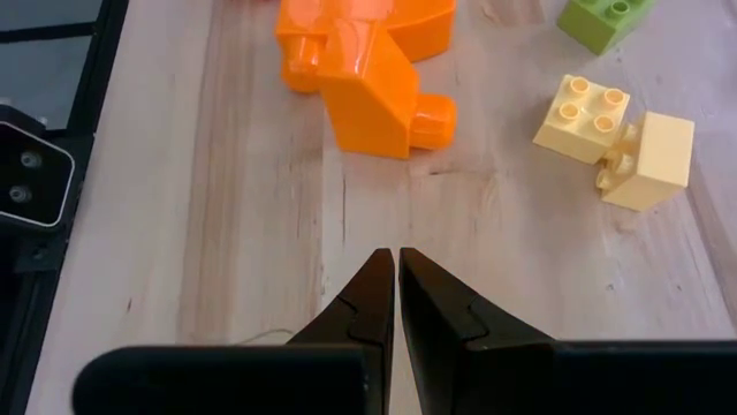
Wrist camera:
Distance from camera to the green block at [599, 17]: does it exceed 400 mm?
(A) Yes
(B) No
B
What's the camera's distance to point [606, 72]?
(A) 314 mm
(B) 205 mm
B
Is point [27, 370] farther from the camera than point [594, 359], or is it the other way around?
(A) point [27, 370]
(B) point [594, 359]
A
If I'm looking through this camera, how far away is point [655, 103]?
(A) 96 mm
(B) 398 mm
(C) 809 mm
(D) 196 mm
D
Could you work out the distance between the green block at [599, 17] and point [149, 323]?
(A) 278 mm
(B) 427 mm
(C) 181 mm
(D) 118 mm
A
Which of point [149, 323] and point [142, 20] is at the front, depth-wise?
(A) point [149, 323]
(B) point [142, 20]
A
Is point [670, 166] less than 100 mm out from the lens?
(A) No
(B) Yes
A
